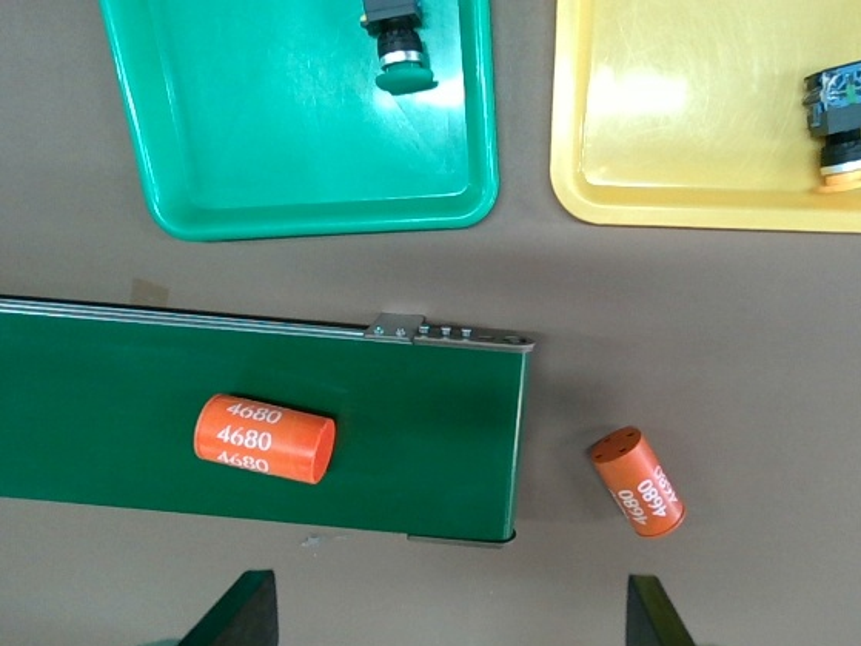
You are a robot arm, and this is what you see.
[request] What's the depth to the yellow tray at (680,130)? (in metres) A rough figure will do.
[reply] 0.41 m
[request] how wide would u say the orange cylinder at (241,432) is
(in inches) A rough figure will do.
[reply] 2 in
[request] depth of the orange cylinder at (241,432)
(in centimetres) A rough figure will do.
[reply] 40 cm
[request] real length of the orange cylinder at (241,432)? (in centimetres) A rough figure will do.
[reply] 9 cm
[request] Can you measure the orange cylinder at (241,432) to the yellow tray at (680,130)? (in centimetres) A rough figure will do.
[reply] 37 cm
